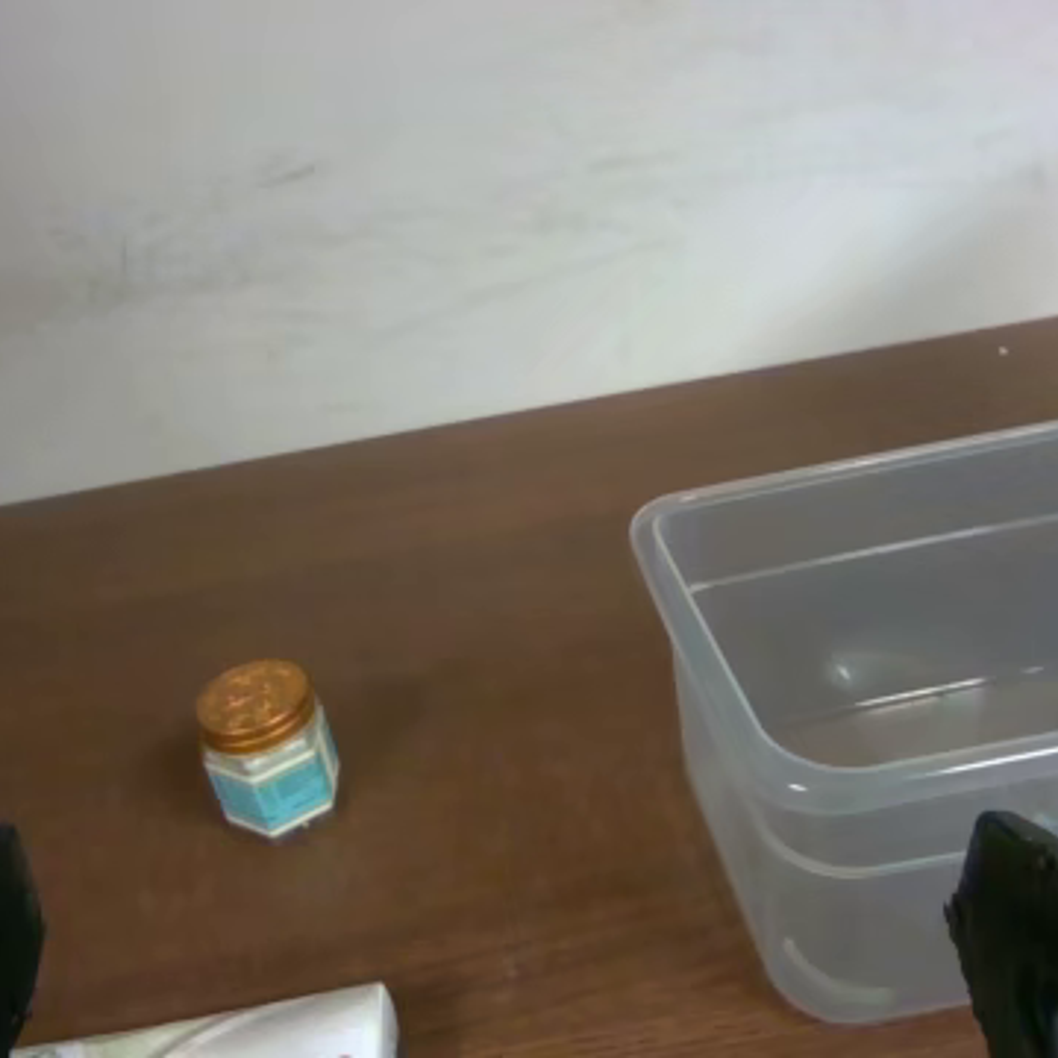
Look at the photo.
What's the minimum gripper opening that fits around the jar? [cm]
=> 4.2
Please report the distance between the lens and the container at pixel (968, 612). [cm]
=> 33.3
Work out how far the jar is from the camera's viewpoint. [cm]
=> 31.5
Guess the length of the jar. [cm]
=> 5.9
